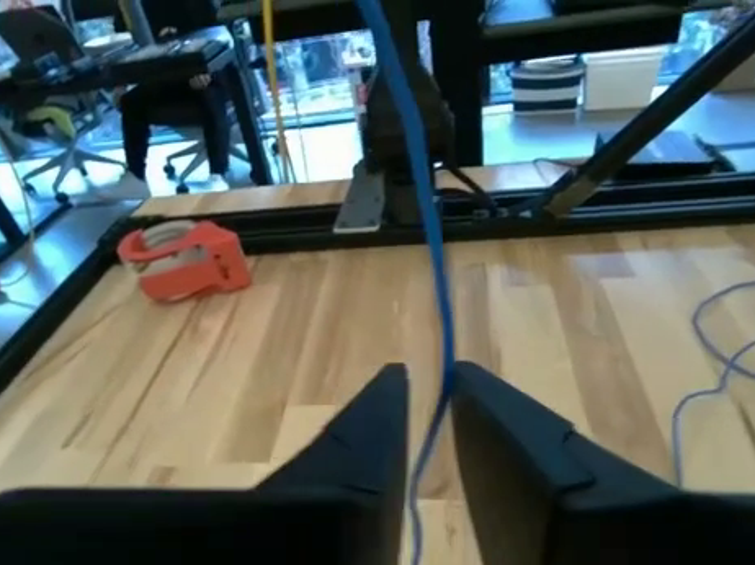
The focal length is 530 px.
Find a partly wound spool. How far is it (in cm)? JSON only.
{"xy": [185, 255], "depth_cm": 52.4}
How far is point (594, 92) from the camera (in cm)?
279.3
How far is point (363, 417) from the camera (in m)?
0.08
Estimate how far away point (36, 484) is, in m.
0.38
